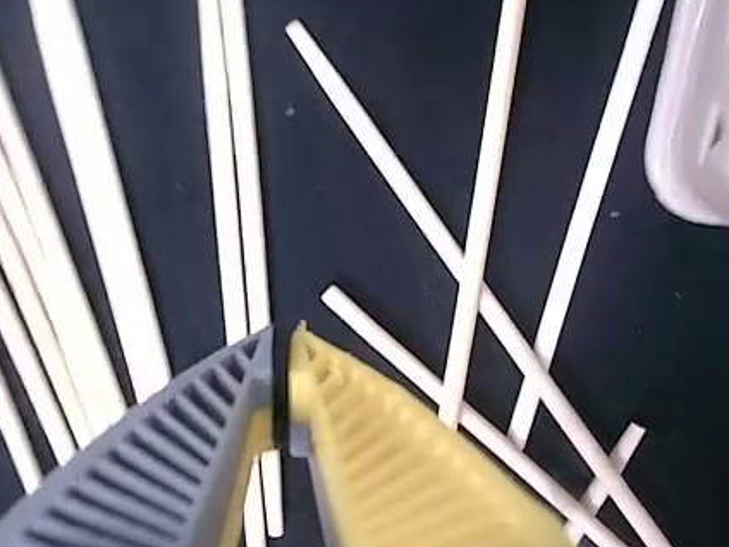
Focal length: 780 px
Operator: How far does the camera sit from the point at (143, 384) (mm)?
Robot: 228 mm
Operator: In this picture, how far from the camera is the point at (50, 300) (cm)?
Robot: 22.1 cm
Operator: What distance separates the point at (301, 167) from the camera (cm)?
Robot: 21.0 cm
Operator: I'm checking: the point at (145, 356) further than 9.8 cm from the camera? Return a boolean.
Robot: true
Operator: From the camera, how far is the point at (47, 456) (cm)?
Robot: 23.6 cm
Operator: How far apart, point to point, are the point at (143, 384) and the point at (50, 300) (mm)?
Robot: 36 mm
